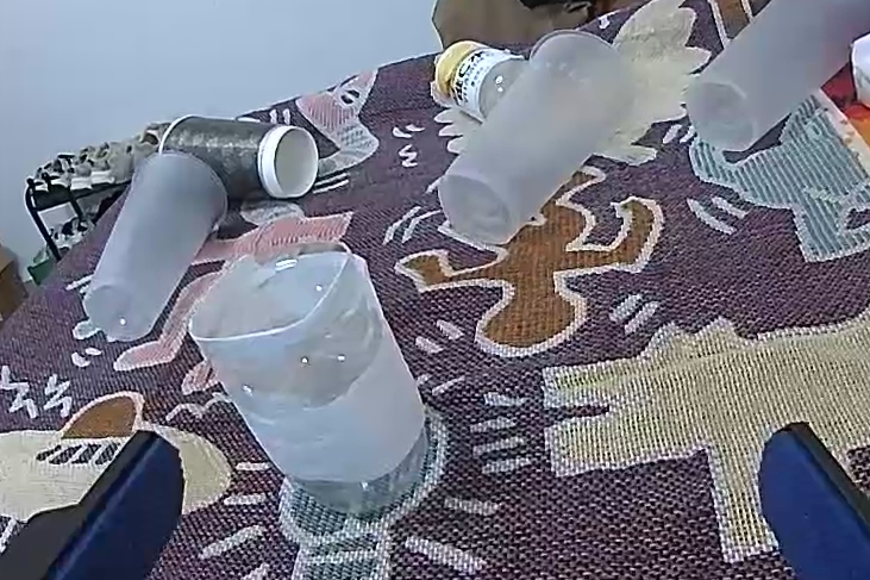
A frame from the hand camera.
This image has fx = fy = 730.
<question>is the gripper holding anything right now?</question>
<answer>no, its jaws are open and not holding anything.</answer>
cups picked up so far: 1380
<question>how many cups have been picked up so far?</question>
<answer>1380 cups</answer>
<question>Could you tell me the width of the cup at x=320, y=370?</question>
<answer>~0.07 meters.</answer>
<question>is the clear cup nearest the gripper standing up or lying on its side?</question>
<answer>it's standing upright.</answer>
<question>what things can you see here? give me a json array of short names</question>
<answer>["clear cup", "frosted cups", "dark cup with white rim", "bottle with yellow cap", "patterned cloth", "rack with shoes", "blue and black gripper jaws"]</answer>
